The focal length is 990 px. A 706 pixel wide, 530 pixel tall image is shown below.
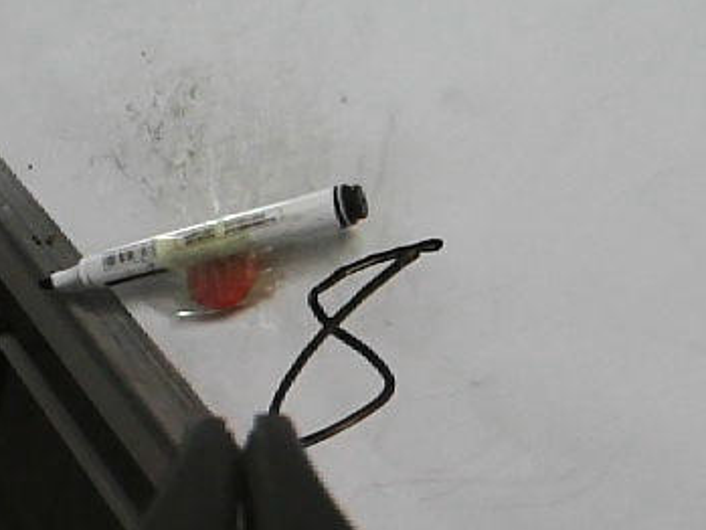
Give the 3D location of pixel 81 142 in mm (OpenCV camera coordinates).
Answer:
(-121, -55, 433)

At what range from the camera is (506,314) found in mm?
341

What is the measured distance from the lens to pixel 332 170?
0.39 m

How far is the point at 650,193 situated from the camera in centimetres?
33.8

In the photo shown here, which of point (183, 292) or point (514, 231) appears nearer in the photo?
point (514, 231)

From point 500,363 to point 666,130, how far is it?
0.10 m

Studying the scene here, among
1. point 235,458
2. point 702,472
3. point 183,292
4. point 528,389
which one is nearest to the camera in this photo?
point 235,458

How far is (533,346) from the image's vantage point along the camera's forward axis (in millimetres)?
334

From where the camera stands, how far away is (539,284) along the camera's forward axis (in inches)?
13.42

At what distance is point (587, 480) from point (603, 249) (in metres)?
0.07

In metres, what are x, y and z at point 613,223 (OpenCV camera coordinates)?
(0.085, -0.014, 0.339)

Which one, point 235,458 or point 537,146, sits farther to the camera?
point 537,146

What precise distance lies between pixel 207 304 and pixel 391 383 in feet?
0.26

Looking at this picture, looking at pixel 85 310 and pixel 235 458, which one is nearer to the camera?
pixel 235 458

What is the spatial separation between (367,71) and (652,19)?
10.6 cm

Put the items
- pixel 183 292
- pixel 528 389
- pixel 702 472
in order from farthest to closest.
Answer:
pixel 183 292, pixel 528 389, pixel 702 472

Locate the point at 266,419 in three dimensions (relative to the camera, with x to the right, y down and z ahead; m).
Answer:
(-0.010, 0.017, 0.111)

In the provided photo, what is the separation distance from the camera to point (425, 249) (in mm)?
360

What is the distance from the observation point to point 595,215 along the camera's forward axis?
0.34 m

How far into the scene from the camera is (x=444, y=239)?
35.8 cm

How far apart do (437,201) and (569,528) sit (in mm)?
120

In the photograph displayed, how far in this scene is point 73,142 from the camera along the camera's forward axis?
17.10 inches

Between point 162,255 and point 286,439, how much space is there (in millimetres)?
283
